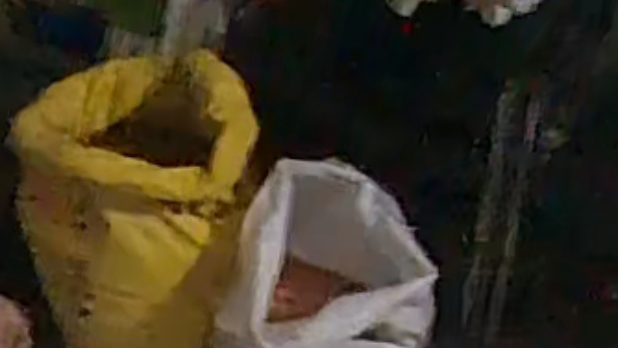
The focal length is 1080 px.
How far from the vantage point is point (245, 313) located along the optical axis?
1.51 metres

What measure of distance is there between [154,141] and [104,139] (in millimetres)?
74

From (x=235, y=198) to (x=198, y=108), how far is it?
0.455 feet

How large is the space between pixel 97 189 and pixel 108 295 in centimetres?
17.5

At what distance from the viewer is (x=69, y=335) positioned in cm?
157.9

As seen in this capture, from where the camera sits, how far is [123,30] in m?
1.59

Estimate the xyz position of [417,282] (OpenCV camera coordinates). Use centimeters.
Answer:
(13.5, 13.6, 139.9)

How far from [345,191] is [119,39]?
16.14 inches

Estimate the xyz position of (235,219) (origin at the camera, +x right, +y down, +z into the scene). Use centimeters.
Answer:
(-10.1, 6.2, 148.6)

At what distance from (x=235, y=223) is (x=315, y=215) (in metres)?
0.12

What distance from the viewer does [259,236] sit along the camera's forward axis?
1.52m

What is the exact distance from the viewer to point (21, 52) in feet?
5.29

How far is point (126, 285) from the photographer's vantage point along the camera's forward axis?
4.946 feet

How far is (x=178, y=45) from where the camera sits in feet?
5.35

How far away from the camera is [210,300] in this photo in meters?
1.53

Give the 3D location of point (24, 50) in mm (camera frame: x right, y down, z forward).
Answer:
(-435, -188, 1613)

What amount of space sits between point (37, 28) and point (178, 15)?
0.723 feet

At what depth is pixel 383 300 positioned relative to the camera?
1429 mm
